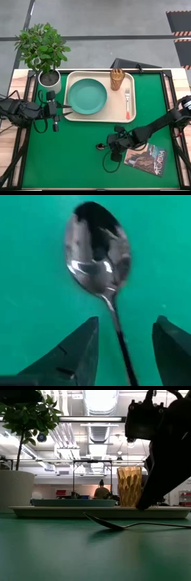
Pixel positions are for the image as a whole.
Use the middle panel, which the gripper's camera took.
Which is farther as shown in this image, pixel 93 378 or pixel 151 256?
pixel 151 256

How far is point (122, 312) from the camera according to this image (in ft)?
0.440

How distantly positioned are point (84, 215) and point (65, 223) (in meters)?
0.031

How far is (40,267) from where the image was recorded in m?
0.146

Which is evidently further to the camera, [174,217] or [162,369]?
[174,217]

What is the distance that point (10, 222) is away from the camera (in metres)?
0.156

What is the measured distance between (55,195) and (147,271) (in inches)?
3.15

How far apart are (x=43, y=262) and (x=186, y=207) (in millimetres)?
100

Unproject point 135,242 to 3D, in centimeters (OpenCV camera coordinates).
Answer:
(2.5, -3.0, 14.2)

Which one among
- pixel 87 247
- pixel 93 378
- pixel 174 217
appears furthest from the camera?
pixel 174 217

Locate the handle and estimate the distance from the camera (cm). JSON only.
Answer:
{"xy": [123, 350], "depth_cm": 12.8}

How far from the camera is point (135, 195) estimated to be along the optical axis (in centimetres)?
14.9

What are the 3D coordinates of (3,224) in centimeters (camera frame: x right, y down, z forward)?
(-6.1, -4.4, 15.6)

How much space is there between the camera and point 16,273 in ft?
0.483

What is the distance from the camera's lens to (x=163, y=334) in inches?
3.34

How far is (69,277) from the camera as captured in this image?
141 millimetres

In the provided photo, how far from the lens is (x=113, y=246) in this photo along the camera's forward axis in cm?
12.1

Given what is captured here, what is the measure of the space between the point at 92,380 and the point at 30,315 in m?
0.070
